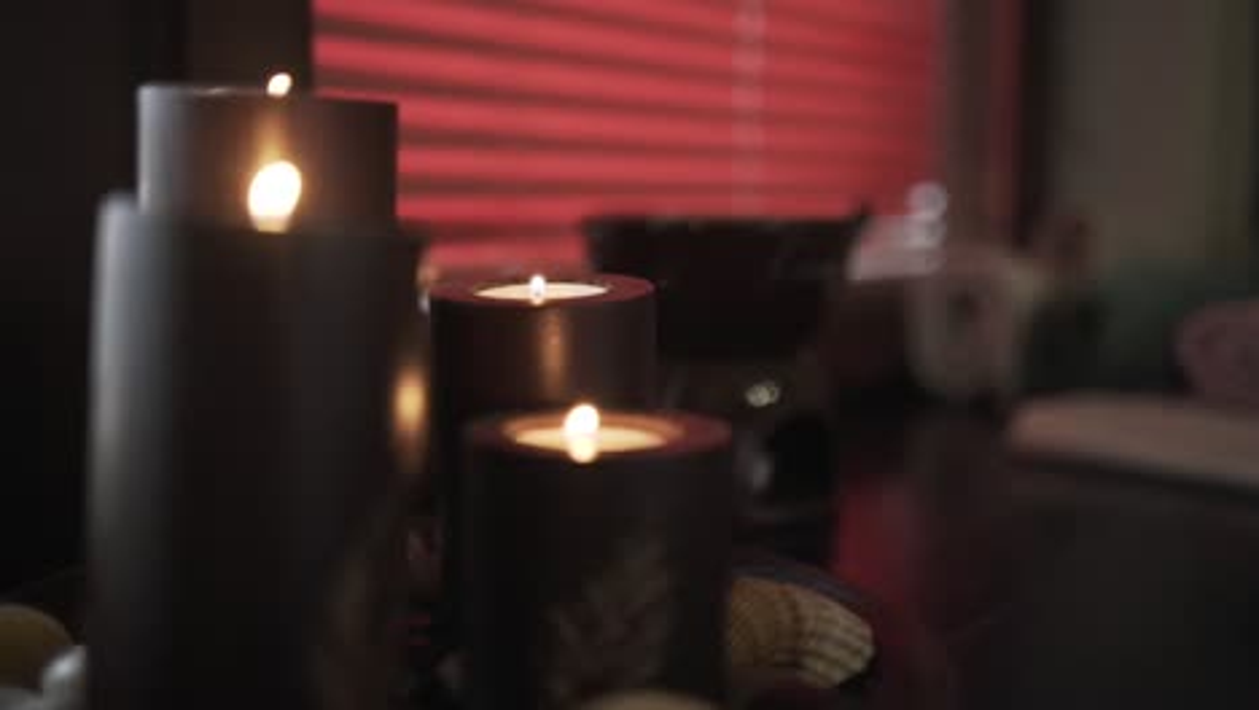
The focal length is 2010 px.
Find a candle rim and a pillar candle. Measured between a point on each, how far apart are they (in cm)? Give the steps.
Candle rim: at (254, 95), depth ≈ 60.4 cm
Pillar candle: at (531, 359), depth ≈ 57.2 cm
Offset across the image ≈ 11.6 cm
Depth offset = 60.4 - 57.2 = 3.2 cm
Distance = sqrt(offset across the image^2 + depth offset^2) = sqrt(11.6^2 + 3.2^2) = 12.0 cm
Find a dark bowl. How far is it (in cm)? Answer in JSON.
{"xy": [730, 278], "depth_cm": 96.2}
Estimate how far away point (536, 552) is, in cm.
51.1
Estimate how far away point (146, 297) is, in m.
0.49
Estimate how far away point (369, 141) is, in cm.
62.7
